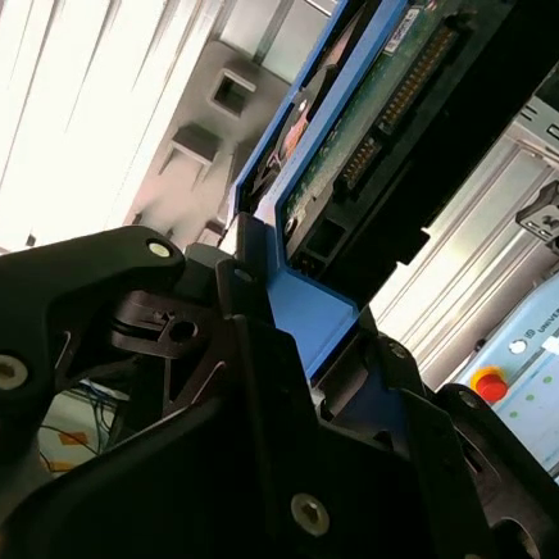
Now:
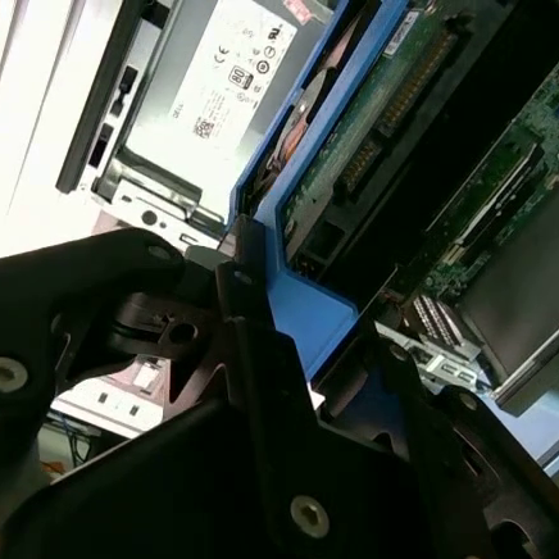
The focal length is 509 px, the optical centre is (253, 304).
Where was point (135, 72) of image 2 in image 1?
out of view
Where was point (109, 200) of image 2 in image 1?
out of view
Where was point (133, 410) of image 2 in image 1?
hidden
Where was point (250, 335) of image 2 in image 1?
on the gripper
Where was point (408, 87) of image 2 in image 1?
moved
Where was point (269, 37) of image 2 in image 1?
out of view
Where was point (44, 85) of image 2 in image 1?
out of view
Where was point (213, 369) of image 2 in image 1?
on the gripper
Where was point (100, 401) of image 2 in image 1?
hidden
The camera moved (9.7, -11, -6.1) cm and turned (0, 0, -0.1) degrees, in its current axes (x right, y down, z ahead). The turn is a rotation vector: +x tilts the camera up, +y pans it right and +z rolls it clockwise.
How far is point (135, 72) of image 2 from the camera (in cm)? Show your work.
Match in image 1: out of view, so can't triangulate
Depth: about 26.5 cm
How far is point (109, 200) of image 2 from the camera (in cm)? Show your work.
Match in image 1: out of view, so can't triangulate
Depth: about 30.0 cm
